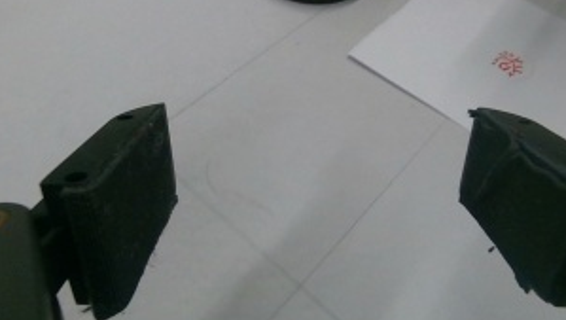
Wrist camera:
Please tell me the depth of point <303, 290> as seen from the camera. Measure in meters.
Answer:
0.143 m.
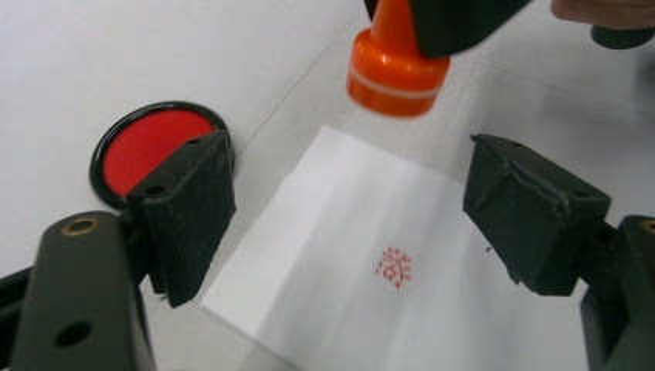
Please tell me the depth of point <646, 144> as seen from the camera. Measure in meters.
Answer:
0.178 m.
